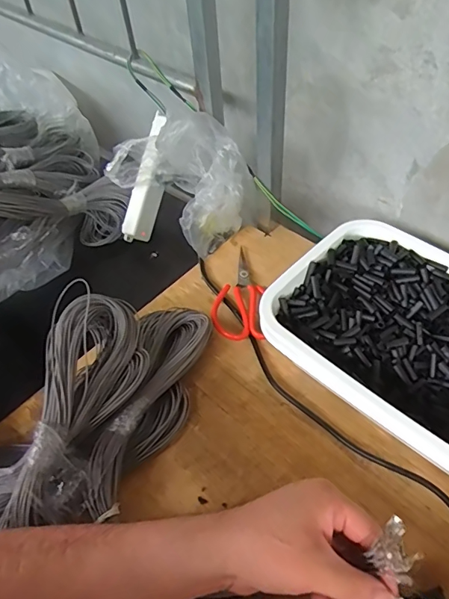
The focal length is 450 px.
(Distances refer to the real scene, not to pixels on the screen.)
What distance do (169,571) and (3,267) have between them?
1.741 ft

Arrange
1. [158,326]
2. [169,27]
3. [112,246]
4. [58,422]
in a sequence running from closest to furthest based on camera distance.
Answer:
1. [58,422]
2. [158,326]
3. [169,27]
4. [112,246]

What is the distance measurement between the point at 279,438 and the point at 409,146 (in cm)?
36.9

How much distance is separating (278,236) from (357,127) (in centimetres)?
18.4

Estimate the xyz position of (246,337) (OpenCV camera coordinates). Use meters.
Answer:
(0.027, 0.047, 0.546)

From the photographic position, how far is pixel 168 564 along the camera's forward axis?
1.038ft

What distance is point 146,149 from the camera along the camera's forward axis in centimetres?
69.4

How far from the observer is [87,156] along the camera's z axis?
0.845 m

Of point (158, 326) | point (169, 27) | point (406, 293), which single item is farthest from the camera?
point (169, 27)

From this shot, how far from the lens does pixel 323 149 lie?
2.018ft

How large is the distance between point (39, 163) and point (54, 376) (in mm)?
442

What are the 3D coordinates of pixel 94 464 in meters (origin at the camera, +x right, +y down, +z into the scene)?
(-0.124, 0.158, 0.432)

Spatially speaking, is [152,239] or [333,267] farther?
[152,239]

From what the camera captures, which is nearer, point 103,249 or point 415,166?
point 415,166

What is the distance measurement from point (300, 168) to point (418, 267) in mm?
249

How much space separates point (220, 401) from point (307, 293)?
6.12 inches

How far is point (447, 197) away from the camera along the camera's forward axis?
1.733 feet

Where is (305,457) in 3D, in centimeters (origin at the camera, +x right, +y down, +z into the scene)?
(8.3, 16.2, 45.4)

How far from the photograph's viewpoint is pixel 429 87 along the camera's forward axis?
47.3 cm

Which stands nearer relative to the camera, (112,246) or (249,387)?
(249,387)

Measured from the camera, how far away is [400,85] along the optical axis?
0.494 metres

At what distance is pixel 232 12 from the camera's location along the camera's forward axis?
58.8 centimetres

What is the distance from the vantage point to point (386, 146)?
548mm
